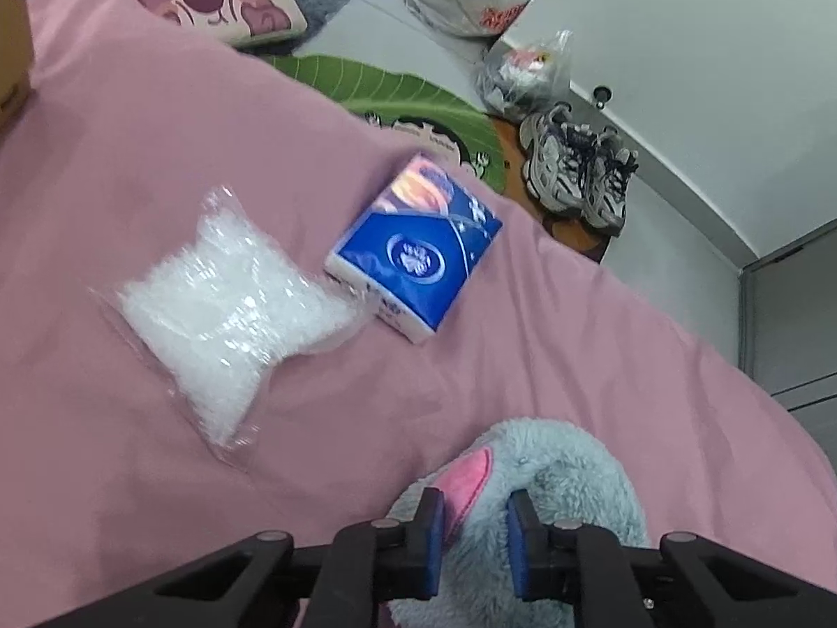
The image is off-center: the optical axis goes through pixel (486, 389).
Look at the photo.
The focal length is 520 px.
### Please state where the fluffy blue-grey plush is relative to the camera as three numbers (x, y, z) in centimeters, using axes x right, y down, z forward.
(2.7, 2.9, 14.9)

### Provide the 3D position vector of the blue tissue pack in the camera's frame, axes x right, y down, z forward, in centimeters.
(-2.3, -5.4, 19.7)

